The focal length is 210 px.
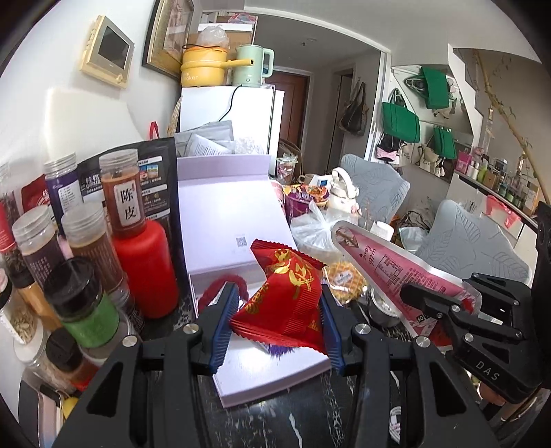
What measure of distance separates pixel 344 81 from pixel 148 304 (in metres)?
3.384

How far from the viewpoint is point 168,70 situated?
630mm

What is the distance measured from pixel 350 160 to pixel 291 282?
98.0 centimetres

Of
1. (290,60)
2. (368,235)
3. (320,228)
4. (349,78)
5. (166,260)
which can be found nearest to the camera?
(368,235)

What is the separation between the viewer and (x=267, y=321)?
0.094 m

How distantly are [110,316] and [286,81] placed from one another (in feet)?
13.494

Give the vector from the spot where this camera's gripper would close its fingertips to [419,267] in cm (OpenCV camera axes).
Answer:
(11.0, -0.9, 0.1)

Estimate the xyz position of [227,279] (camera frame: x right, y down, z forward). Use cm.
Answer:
(-8.2, 8.0, 35.6)

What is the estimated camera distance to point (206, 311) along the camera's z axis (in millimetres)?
91

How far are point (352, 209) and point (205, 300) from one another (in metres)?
0.472

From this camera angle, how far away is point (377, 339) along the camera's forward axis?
68 millimetres

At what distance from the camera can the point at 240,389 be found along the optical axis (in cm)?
19.1

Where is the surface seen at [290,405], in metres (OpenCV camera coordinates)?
(0.022, 0.237, 0.220)

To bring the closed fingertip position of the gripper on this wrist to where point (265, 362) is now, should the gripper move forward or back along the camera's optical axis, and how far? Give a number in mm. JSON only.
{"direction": "forward", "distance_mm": 145}

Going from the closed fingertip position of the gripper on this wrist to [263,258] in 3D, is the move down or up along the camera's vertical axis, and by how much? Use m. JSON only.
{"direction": "up", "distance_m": 0.021}

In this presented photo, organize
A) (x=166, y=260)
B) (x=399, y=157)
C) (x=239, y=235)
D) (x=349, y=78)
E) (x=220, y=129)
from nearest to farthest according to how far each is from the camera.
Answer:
(x=166, y=260)
(x=239, y=235)
(x=220, y=129)
(x=399, y=157)
(x=349, y=78)

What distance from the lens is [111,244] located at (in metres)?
0.197

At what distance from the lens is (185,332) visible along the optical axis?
7.4cm

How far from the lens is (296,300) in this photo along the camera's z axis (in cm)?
9.5

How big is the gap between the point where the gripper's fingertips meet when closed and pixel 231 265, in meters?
0.256

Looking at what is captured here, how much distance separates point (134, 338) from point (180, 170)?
427 millimetres

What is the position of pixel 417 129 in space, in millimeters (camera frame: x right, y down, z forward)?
(1369, -988, 1496)

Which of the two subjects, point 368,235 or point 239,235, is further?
point 239,235

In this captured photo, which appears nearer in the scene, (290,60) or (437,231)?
(437,231)

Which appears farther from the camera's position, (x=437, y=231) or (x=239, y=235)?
(x=437, y=231)

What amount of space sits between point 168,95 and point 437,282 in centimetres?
117.2

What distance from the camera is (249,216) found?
43.8 centimetres
